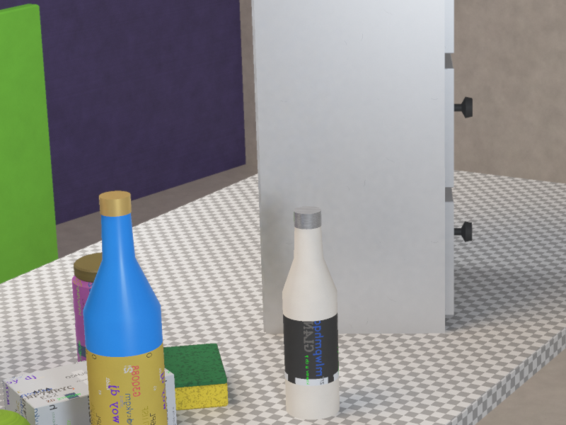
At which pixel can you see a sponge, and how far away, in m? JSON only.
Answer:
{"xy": [197, 376], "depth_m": 1.734}

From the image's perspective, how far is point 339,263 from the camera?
6.286ft

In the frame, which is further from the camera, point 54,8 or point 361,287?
point 54,8

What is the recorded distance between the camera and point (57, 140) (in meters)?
5.49

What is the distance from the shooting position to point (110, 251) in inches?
58.17

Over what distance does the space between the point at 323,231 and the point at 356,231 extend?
41 mm

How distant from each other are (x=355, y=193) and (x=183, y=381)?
0.34 meters

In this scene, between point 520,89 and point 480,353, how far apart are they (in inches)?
141.37

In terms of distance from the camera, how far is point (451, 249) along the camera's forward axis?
192.4 cm

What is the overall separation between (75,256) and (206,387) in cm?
61.4

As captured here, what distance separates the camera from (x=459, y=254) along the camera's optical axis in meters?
2.23

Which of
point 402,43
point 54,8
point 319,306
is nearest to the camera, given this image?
point 319,306

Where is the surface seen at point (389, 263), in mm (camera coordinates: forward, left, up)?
(1911, -132, -63)

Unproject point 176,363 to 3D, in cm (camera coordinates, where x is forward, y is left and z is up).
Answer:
(177.3, 12.3, -17.4)

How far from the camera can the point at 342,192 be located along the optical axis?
189.0 cm

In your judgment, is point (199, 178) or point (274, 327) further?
point (199, 178)

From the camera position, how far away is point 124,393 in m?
1.49

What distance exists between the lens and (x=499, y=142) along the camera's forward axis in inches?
215.15
